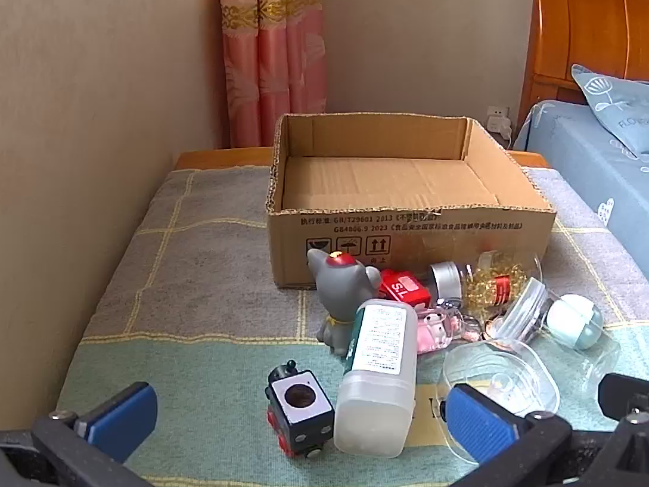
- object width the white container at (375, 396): 3.9 centimeters
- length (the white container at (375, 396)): 9.9 centimeters
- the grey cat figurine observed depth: 29.4 centimeters
